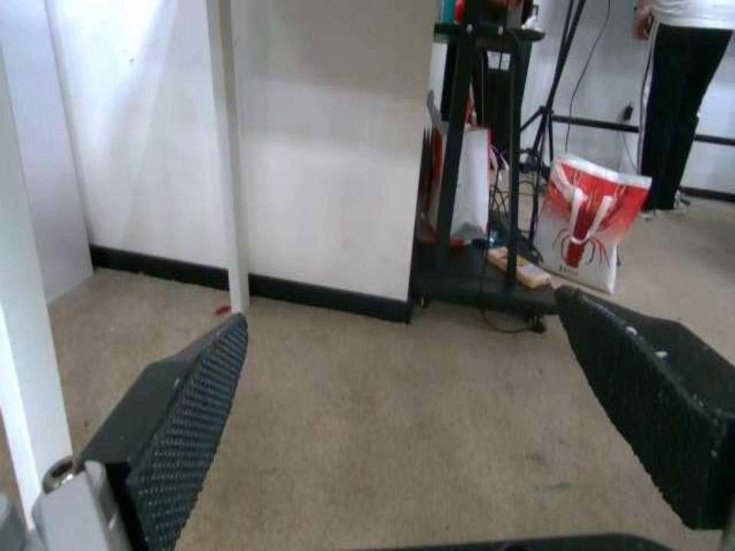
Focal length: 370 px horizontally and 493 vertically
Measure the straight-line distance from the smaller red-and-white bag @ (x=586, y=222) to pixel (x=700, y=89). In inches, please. ~48 in
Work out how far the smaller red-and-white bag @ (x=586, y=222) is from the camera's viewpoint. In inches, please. ~48 in
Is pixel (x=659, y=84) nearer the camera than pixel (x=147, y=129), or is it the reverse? pixel (x=147, y=129)
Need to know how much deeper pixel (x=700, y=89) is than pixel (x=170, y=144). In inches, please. ~35 in
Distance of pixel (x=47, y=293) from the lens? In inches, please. ~36 in
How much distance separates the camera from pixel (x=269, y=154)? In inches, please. ~35 in
